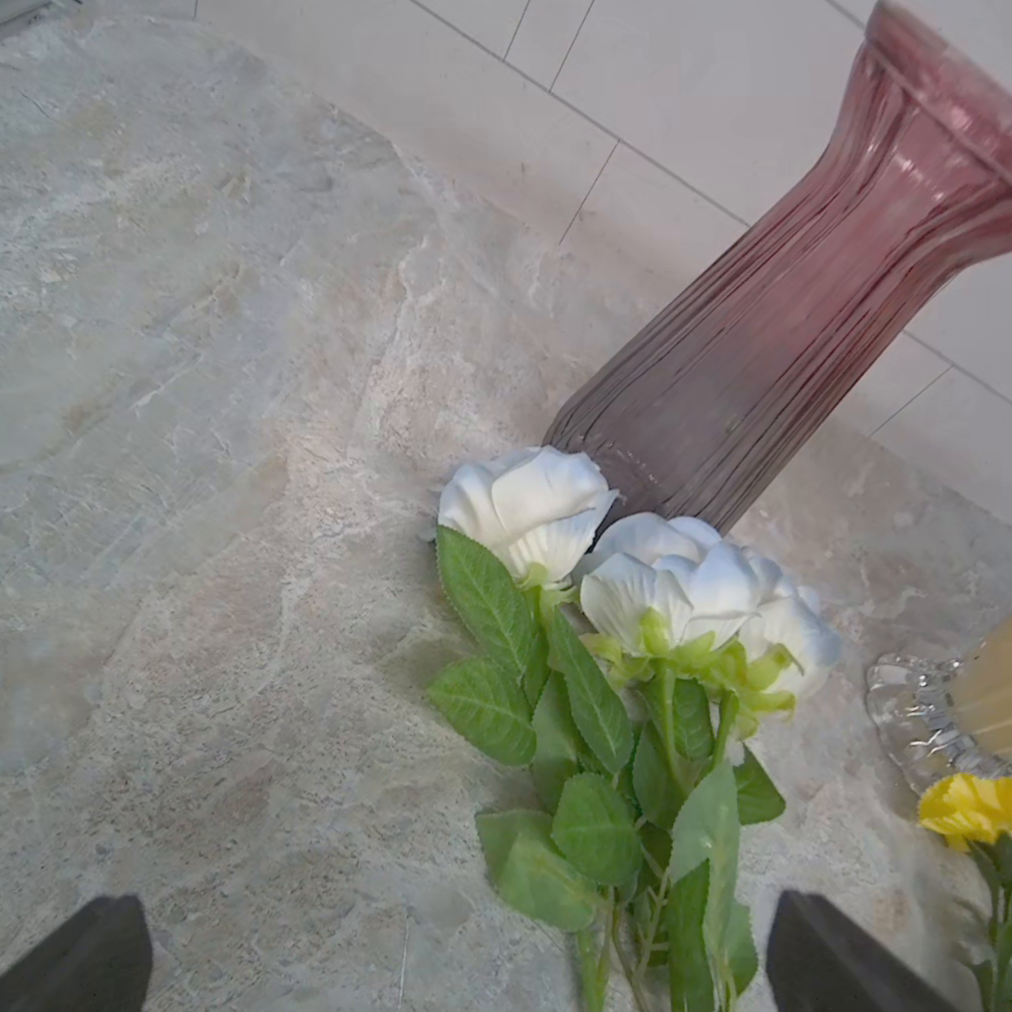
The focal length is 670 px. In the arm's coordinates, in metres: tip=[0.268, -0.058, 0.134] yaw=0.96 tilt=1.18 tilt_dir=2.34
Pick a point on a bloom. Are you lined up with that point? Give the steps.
Bloom: pixel (525, 502)
Spot straight below the gripper: (267, 1001)
Gap right in the picture ≈ 0.060 m
Gap up in the picture ≈ 0.150 m
Picture right, in the arm's axes = (cos(yaw), sin(yaw)) = (cos(0.96), sin(0.96)) = (0.574, 0.819)
Picture up, in the arm's axes = (-sin(yaw), cos(yaw)) = (-0.819, 0.574)
Move = gap right × picture right + gap up × picture up = 0.060 × (0.574, 0.819) + 0.150 × (-0.819, 0.574) = (-0.088, 0.135) m
New position = tip + move = (0.268, -0.058) + (-0.088, 0.135) = (0.180, 0.077) m
Length of the move = √((-0.088)² + 0.135²) = 0.161 m
Lined up (within 0.02 m)? 0.161 ≥ 0.02, so no
